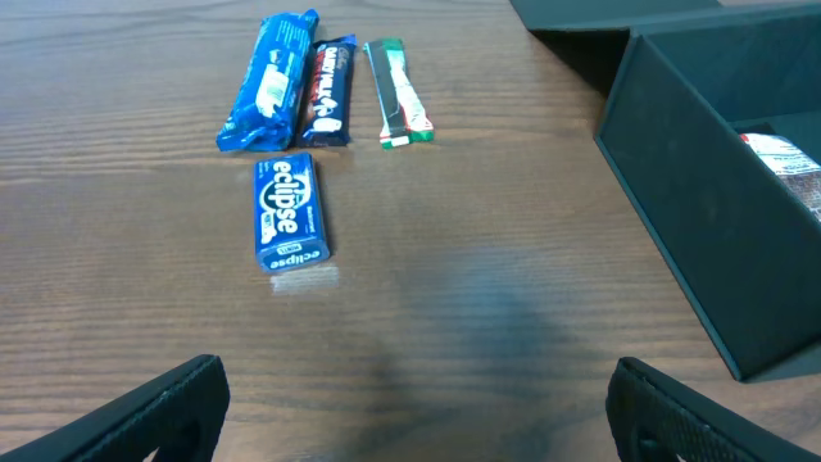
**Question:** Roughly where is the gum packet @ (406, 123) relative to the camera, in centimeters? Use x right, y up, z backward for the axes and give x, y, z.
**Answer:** [-0.6, 7.9, -30.5]

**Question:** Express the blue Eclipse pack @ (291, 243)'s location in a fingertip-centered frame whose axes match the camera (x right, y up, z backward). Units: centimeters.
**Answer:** [-6.7, 2.7, -13.9]

